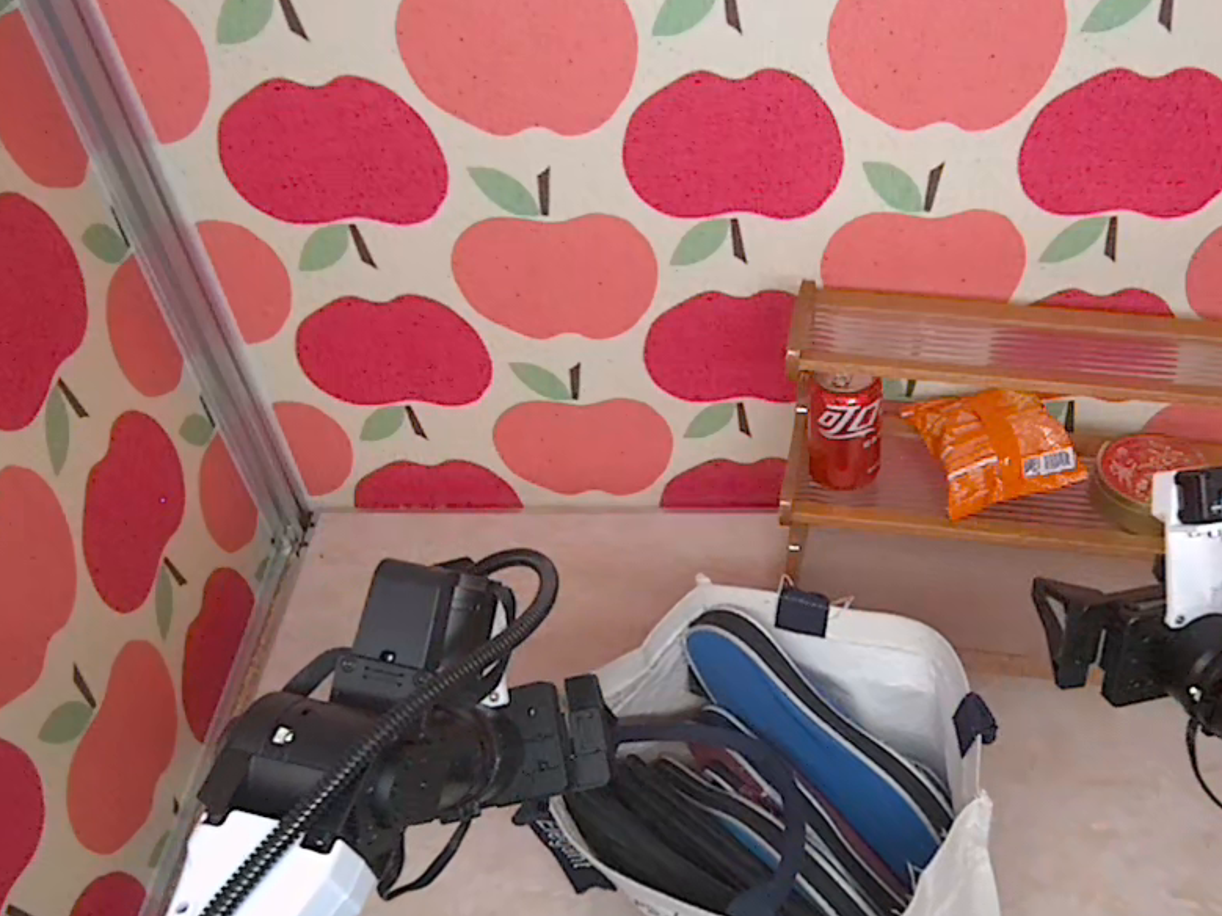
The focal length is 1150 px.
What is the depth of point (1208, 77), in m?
0.93
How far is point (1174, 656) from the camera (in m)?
0.67
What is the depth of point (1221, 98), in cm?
93.8
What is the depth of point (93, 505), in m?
0.92
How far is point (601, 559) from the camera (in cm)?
119.9
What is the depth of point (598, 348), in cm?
111.9
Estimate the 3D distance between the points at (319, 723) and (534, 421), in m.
0.73
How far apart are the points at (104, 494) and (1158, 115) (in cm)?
92.2
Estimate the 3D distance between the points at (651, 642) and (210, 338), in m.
0.57
